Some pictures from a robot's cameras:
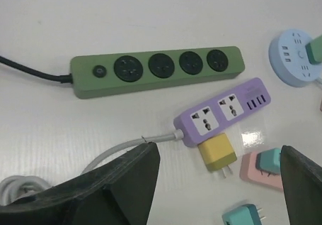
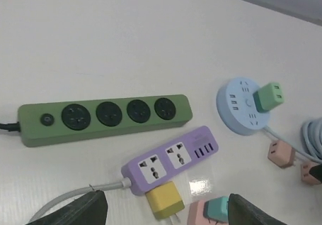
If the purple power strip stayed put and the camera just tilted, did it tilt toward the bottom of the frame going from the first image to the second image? No.
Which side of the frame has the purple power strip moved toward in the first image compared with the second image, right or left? Right.
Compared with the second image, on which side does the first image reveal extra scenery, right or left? Left.
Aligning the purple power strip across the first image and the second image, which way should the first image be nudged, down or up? Down.
